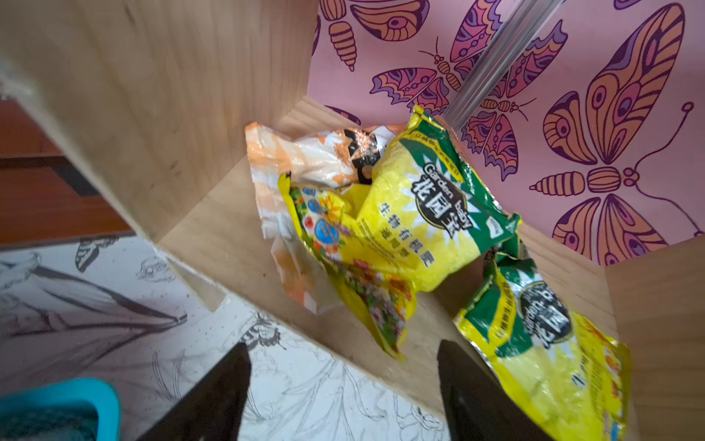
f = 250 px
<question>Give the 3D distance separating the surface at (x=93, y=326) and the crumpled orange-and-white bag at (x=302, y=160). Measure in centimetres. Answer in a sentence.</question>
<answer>Measured point to point, the surface at (x=93, y=326) and the crumpled orange-and-white bag at (x=302, y=160) are 33.9 centimetres apart.</answer>
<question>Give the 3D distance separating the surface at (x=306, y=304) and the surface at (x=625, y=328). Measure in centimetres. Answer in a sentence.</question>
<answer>Measured point to point, the surface at (x=306, y=304) and the surface at (x=625, y=328) are 29.7 centimetres apart.</answer>
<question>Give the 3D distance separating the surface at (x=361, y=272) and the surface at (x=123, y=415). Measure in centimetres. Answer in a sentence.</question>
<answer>Measured point to point, the surface at (x=361, y=272) and the surface at (x=123, y=415) are 33.8 centimetres apart.</answer>
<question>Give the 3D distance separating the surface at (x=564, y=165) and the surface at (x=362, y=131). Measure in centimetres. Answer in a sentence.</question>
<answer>Measured point to point, the surface at (x=564, y=165) and the surface at (x=362, y=131) are 34.5 centimetres apart.</answer>
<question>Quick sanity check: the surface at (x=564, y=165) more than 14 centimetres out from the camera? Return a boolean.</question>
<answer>True</answer>
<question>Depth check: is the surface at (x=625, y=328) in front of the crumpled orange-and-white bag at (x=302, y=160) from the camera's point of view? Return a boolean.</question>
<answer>False</answer>
